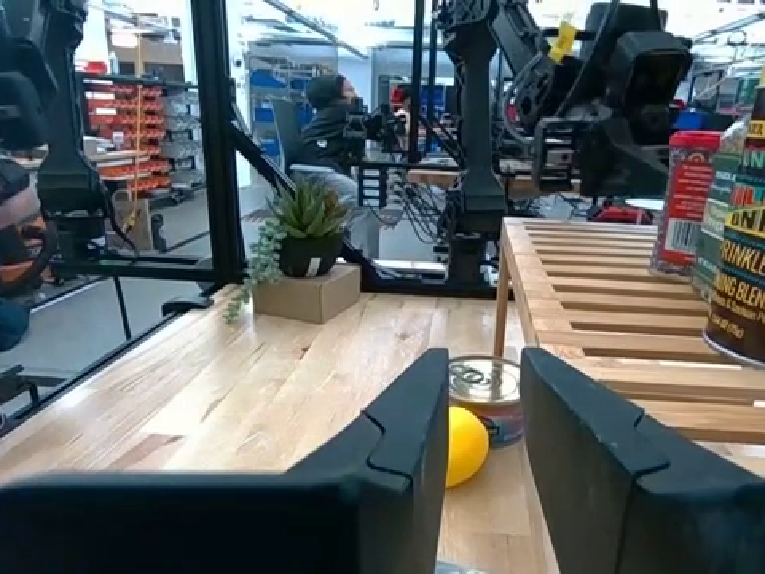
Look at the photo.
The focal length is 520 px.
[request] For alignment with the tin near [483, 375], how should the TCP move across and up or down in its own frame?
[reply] Right by 2.8 centimeters; down by 17.2 centimeters.
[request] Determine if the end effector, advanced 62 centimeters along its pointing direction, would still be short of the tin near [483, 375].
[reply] No.
